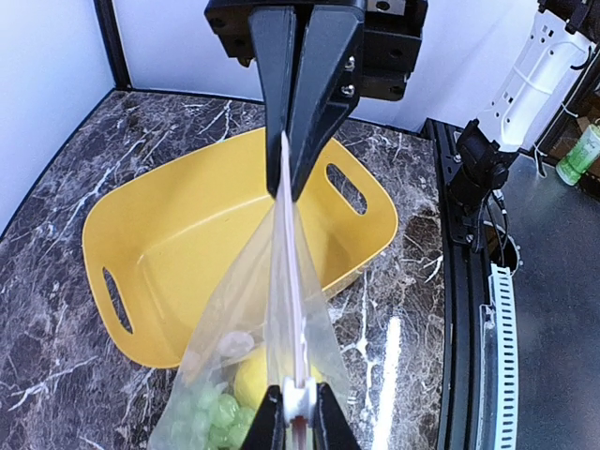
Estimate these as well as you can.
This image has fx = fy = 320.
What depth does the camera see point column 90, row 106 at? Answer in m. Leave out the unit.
0.589
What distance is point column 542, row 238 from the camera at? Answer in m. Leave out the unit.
0.470
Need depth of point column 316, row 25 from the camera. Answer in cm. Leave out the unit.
10.9
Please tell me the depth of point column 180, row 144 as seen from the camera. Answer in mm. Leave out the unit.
527
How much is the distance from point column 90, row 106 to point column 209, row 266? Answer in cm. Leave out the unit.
50.8
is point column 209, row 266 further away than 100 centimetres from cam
no
